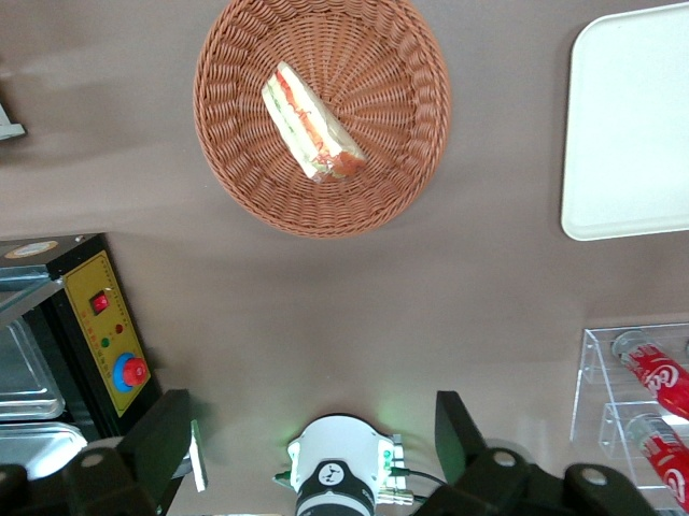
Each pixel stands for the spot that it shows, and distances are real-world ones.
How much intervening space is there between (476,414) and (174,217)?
575 mm

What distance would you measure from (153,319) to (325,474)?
1.180 ft

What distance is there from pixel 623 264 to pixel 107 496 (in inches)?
26.02

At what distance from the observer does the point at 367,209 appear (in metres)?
0.530

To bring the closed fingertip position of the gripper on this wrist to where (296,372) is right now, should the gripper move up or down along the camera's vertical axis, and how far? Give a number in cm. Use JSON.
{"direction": "down", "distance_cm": 12.8}

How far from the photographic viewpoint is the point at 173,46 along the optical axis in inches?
19.75

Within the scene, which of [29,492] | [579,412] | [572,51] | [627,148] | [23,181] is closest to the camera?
[29,492]

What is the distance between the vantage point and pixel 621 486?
3.65 inches

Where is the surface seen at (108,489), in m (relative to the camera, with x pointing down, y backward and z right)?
(0.050, -0.092, -0.053)

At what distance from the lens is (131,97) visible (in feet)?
1.733

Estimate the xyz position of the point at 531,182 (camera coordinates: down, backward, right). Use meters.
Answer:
(-0.106, -0.542, 0.239)

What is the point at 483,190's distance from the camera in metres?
0.550

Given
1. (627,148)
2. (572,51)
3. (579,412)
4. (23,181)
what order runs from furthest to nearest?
(579,412) → (23,181) → (627,148) → (572,51)

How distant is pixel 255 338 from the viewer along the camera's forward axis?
2.190 ft

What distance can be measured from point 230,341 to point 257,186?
27.3 centimetres

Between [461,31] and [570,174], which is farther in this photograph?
[570,174]

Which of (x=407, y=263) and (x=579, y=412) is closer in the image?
(x=407, y=263)

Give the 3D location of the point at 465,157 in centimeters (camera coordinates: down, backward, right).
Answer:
(-13.6, -53.4, 15.1)

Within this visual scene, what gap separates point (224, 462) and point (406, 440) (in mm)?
348

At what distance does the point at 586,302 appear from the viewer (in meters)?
0.607

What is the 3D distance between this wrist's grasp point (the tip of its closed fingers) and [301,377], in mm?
552

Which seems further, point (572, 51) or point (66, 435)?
point (66, 435)

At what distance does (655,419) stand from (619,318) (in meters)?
0.143

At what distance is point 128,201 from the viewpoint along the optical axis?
586mm

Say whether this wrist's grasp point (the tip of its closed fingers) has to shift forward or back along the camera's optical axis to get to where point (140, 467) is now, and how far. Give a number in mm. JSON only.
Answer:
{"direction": "back", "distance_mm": 50}

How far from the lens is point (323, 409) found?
720 mm

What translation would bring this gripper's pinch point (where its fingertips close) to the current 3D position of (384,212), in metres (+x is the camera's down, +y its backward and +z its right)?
(-0.115, -0.349, 0.058)
